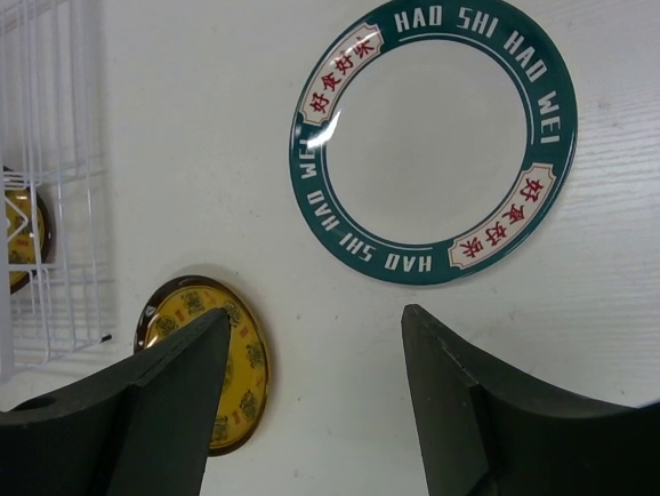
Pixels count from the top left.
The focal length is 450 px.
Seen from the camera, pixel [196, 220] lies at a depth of 393 millimetres.
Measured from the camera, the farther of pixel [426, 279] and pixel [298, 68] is pixel [298, 68].
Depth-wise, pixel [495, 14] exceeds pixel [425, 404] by 149 millimetres.
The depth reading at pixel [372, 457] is 318 millimetres.
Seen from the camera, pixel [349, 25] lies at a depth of 323 millimetres.
